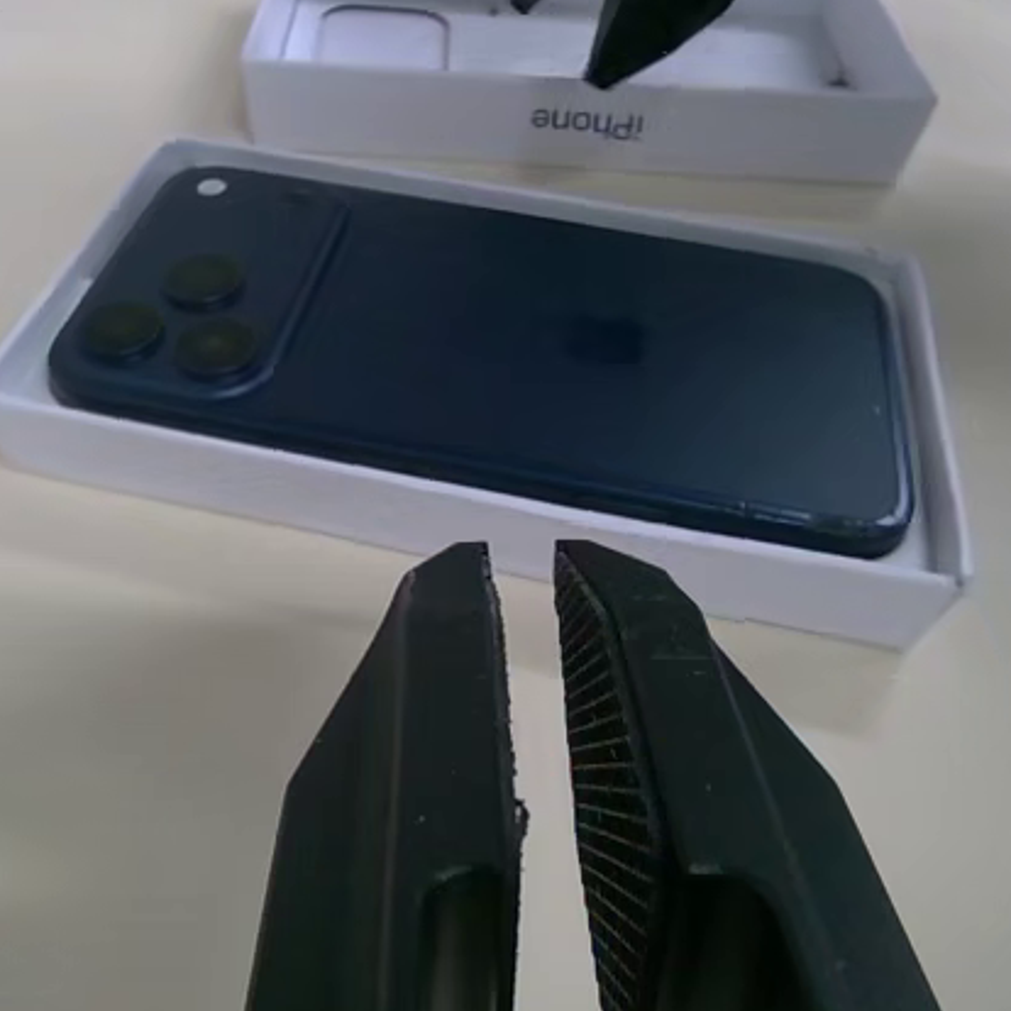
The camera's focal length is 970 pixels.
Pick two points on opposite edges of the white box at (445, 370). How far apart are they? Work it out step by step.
Physical span ≈ 18.3 cm
Edges: (42, 298), (953, 461)
Span in the image = √((953 - 42)² + (461 - 298)²) = 925 px
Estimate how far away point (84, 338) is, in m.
0.183
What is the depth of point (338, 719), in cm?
7.1
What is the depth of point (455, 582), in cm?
8.4
